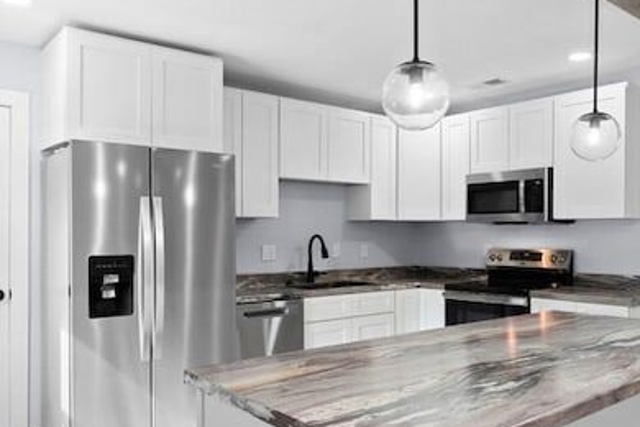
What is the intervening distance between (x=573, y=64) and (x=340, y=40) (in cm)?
166

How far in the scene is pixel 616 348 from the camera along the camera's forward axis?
1.94m

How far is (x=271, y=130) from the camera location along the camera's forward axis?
14.4ft

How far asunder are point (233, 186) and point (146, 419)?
142 centimetres

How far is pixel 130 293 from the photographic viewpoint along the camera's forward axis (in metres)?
3.30

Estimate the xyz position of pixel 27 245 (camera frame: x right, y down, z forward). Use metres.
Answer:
(-1.77, 0.20, 3.74)

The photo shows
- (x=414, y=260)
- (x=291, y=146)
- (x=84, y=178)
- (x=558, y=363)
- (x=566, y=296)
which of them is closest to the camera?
(x=558, y=363)

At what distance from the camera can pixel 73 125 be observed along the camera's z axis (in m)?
3.31

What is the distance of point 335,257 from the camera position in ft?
16.9

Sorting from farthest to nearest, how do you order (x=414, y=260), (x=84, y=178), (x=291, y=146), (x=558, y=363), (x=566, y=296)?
1. (x=414, y=260)
2. (x=291, y=146)
3. (x=566, y=296)
4. (x=84, y=178)
5. (x=558, y=363)

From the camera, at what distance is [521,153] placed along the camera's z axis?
4450 millimetres

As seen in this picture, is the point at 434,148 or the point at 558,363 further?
the point at 434,148

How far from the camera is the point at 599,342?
2051 mm

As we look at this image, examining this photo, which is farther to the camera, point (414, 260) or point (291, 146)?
point (414, 260)

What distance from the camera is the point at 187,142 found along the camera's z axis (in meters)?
3.68

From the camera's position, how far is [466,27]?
3280 millimetres

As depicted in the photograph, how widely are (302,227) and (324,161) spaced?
0.62m

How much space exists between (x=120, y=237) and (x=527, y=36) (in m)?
2.58

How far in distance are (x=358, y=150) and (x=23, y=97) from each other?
2437mm

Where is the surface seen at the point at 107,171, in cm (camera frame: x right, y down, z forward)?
(-113, -22, 325)

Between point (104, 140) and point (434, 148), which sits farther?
point (434, 148)

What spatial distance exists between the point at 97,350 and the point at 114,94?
4.64ft

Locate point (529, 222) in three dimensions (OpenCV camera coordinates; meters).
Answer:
(1.65, 0.07, 4.50)
